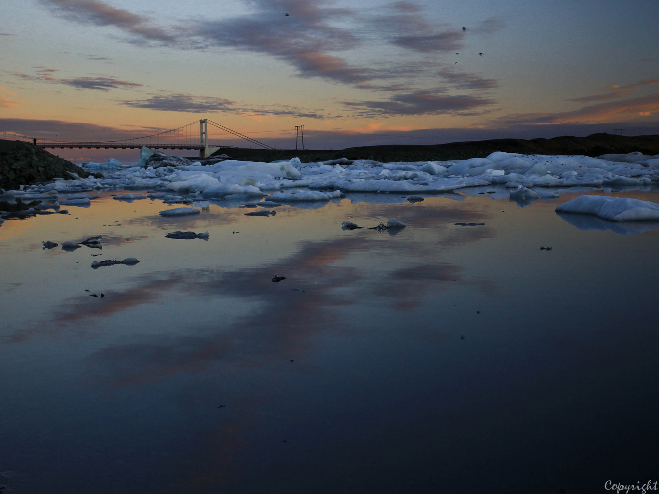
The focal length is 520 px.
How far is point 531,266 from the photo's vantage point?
474 cm

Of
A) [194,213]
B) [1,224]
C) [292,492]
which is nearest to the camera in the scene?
[292,492]

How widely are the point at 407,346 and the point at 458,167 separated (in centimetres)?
2203

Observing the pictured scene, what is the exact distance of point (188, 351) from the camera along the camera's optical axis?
9.00 feet

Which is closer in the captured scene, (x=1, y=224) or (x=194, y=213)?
(x=1, y=224)

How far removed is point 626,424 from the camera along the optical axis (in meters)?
1.95

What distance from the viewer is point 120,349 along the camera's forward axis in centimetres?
281

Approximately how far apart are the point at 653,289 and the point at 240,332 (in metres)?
3.11

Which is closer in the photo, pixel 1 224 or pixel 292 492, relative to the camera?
pixel 292 492

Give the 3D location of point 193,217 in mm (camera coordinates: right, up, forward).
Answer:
(-2404, 530, 9201)

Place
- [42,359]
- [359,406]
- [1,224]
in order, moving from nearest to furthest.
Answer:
[359,406] < [42,359] < [1,224]

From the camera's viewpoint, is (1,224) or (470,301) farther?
(1,224)

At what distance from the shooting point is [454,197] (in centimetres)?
1335

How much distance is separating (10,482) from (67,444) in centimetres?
22

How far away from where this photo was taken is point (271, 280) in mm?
4293

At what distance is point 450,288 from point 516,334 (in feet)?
3.47

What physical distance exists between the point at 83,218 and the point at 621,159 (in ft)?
119

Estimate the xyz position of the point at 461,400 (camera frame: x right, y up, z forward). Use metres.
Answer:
(0.55, -0.64, 2.14)

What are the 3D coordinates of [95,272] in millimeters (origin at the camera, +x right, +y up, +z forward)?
(-2102, -228, 4687)

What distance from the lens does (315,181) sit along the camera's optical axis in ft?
56.0

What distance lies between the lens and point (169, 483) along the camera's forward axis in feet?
5.51

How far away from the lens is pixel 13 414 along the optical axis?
211 centimetres

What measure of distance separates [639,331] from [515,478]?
1768 millimetres
